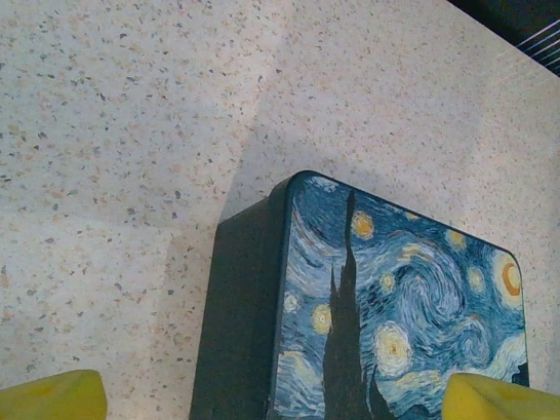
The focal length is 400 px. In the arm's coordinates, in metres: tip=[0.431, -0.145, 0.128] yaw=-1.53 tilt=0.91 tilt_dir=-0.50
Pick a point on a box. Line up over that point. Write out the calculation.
Box: pixel (391, 329)
Where the gripper would land: (138, 373)
Gap right in the picture: about 0.086 m
Gap up in the picture: about 0.021 m
Picture right, in the arm's axes = (cos(yaw), sin(yaw)) = (cos(-1.53), sin(-1.53)) = (0.041, -0.999)
Picture up, in the arm's axes = (-sin(yaw), cos(yaw)) = (0.999, 0.041)
Move = gap right * picture right + gap up * picture up = 0.086 * (0.041, -0.999) + 0.021 * (0.999, 0.041) = (0.025, -0.085) m
Target = tip + move = (0.431, -0.145) + (0.025, -0.085) = (0.456, -0.230) m
Length of the move = sqrt(0.025^2 + (-0.085)^2) = 0.089 m
Lined up to begin with (within 0.02 m)? 0.089 >= 0.02, so no
